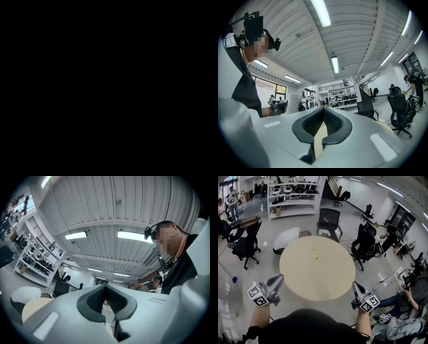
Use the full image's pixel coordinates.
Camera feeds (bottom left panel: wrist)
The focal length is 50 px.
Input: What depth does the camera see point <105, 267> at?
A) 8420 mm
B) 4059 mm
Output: B
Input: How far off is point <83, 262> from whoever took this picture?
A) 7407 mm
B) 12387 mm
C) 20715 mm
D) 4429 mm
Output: D
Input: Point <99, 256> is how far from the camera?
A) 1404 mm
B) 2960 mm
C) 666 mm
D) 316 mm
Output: B
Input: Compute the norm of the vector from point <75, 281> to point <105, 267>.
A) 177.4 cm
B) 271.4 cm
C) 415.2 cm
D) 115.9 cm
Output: C
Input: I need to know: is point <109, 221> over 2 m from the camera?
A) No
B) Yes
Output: A
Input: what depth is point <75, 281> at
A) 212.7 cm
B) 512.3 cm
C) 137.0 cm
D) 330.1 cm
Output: B
